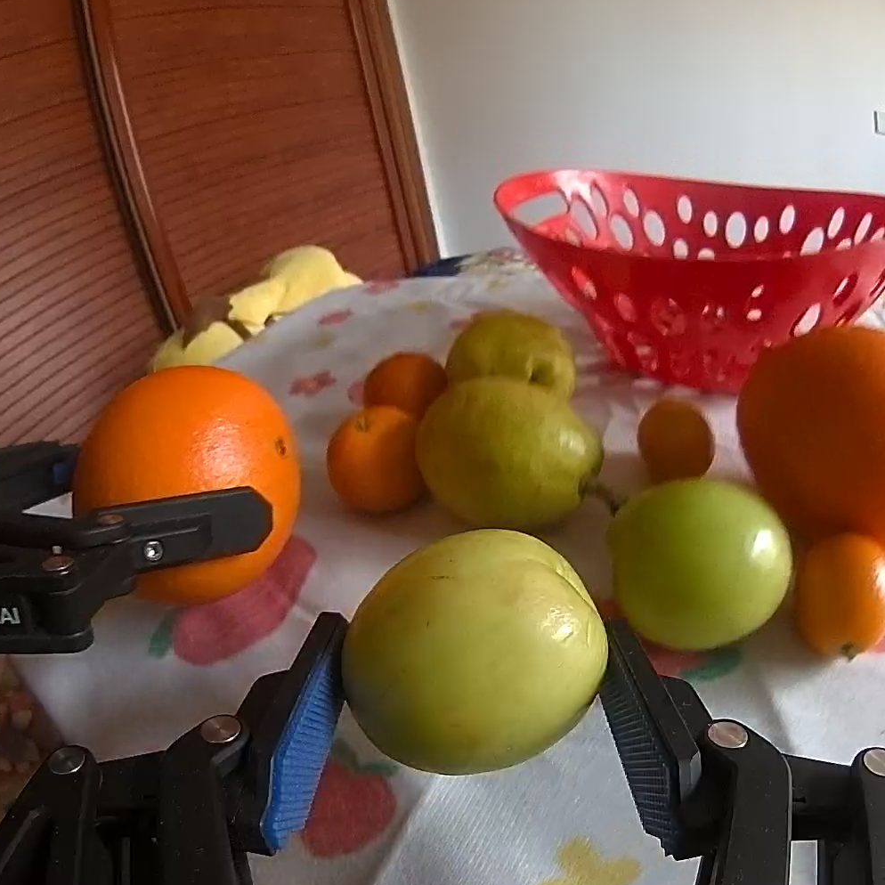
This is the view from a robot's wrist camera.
Is a left pan the correct fix for the red basket at (686, 276) being off-centre? Format: JSON Answer: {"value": "no"}
Switching sharp focus from the apple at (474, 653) to the pear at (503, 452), should the focus distance move farther or nearer? Format: JSON Answer: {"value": "farther"}
Moving at the same steady speed straight from the camera, which could the gripper reach last, the pear or the apple? Format: JSON Answer: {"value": "the pear"}
